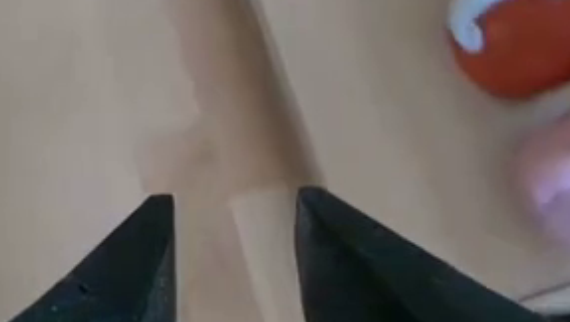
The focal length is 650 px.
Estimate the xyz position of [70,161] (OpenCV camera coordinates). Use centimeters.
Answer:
(-11.9, 0.1, 34.5)

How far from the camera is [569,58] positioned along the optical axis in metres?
0.347

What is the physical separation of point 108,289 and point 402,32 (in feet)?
1.153

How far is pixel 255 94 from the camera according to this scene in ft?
1.308

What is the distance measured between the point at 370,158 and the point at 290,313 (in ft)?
0.313

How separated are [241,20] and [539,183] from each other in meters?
0.196

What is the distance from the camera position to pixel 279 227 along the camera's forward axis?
0.377 meters

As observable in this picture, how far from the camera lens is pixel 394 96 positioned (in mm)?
382

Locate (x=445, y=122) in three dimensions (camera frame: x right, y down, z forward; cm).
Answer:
(8.9, -2.3, 38.7)

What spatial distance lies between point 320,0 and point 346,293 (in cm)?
32.1

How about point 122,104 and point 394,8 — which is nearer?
point 122,104

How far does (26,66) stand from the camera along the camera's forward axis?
0.352 m

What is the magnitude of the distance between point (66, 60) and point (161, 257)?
0.310m

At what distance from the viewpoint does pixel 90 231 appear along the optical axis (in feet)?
1.107

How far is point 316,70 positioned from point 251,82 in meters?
0.049

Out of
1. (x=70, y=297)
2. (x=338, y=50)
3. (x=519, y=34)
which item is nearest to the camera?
(x=70, y=297)

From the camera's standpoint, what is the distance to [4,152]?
1.092 feet

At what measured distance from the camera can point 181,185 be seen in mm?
364

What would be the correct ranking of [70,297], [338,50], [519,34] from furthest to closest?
[338,50]
[519,34]
[70,297]

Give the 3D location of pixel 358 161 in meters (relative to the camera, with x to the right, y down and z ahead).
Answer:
(0.038, 0.000, 0.360)

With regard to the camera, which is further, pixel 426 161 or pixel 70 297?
pixel 426 161

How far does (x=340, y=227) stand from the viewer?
0.308 ft

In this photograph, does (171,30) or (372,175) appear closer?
(372,175)
